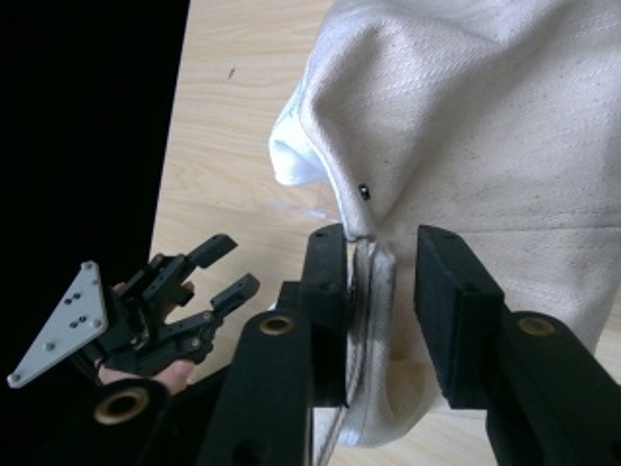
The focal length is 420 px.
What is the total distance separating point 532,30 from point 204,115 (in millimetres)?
458

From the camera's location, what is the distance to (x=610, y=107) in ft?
0.451

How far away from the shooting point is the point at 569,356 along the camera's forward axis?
61mm

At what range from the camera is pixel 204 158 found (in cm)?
52.8

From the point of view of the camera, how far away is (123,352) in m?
0.338

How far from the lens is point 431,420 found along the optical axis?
1.085 feet

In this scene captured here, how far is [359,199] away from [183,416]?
69mm

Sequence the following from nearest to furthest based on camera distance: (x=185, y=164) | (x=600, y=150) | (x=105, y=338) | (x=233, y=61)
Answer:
1. (x=600, y=150)
2. (x=105, y=338)
3. (x=233, y=61)
4. (x=185, y=164)

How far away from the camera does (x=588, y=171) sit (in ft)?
0.463

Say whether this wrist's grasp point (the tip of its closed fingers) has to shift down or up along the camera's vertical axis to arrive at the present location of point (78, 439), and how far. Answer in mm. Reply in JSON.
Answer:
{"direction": "down", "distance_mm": 17}

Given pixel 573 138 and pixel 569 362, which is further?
pixel 573 138

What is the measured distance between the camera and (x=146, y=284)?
385mm

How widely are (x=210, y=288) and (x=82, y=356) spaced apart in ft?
0.667

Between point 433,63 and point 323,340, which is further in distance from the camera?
point 433,63

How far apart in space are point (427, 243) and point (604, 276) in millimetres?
97

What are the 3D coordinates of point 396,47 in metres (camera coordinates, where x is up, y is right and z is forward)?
(0.052, 0.024, 0.116)

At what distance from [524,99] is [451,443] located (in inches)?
10.96

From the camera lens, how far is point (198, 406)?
6.6 centimetres

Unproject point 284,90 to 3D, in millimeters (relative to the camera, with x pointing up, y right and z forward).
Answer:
(149, -27, 445)

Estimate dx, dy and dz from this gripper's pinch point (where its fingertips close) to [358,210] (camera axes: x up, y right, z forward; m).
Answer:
(0.014, -0.005, 0.000)

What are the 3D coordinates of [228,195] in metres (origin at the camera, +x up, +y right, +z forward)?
(0.044, -0.095, 0.500)

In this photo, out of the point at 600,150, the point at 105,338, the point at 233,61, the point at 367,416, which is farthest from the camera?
the point at 233,61

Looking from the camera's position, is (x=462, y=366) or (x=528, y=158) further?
(x=528, y=158)

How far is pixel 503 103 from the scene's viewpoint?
0.471ft

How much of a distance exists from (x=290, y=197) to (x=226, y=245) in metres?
0.091

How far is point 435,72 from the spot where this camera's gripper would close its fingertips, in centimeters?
6.3

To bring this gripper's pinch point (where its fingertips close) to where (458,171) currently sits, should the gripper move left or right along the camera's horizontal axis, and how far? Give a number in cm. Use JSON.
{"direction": "right", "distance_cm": 3.6}
